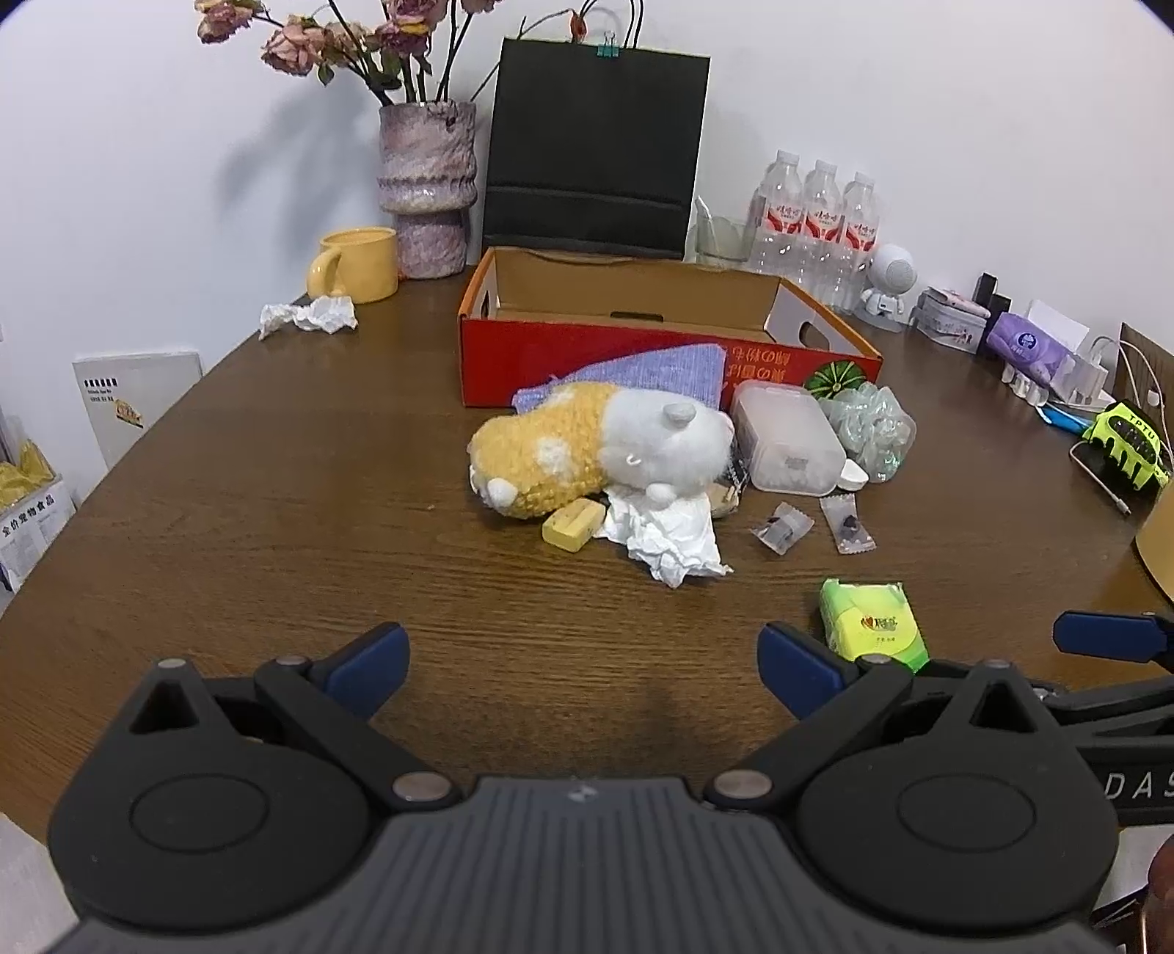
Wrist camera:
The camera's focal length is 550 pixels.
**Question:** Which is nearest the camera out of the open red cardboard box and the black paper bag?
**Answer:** open red cardboard box

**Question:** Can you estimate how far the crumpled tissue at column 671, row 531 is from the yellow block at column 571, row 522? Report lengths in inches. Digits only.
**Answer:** 2.1

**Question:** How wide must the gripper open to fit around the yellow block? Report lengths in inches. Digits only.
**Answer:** 0.9

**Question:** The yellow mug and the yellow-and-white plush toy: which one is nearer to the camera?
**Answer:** yellow-and-white plush toy

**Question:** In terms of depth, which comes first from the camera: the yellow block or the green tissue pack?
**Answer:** green tissue pack

